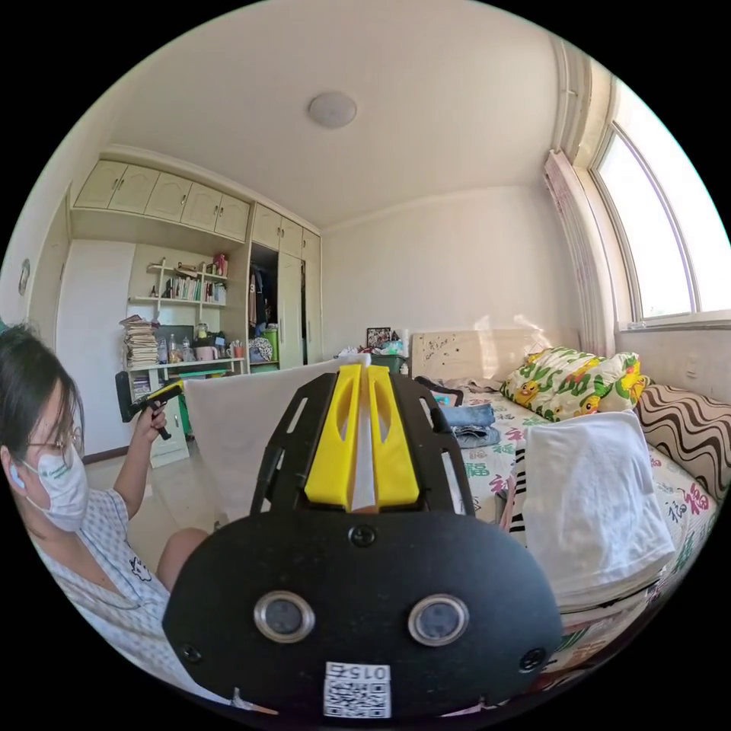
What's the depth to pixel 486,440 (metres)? Somewhere near 0.98 m.
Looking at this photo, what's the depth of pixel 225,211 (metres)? Somewhere near 2.10 m.
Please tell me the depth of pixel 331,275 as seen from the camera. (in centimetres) It's 369 cm away.
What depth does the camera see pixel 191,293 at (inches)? The camera is 91 in from pixel 191,293.
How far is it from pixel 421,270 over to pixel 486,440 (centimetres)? They're about 280 cm apart.
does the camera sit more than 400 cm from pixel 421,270 No
